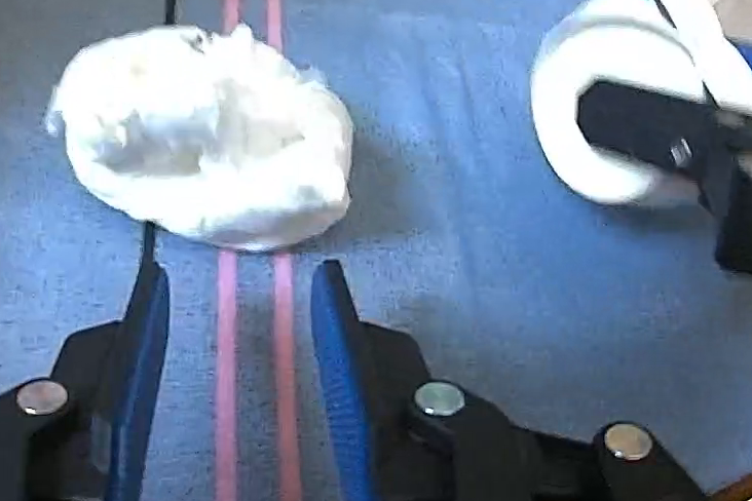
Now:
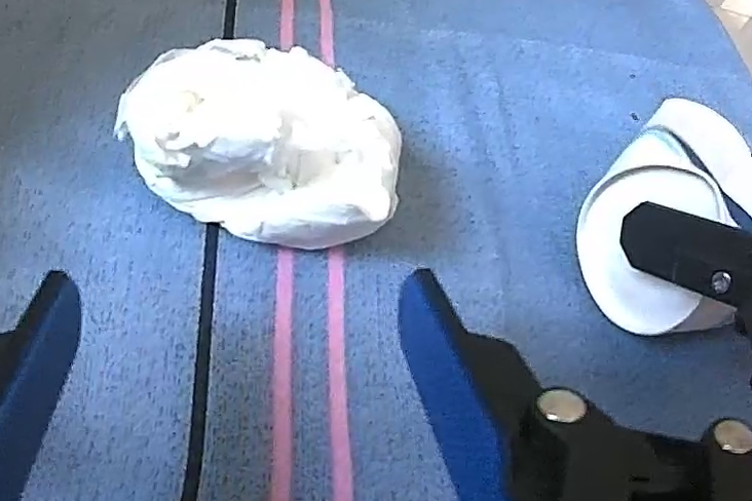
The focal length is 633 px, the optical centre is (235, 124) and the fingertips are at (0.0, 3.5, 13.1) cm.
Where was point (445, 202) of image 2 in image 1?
[402, 202]
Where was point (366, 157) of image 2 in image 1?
[316, 143]
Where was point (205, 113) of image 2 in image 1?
[143, 85]
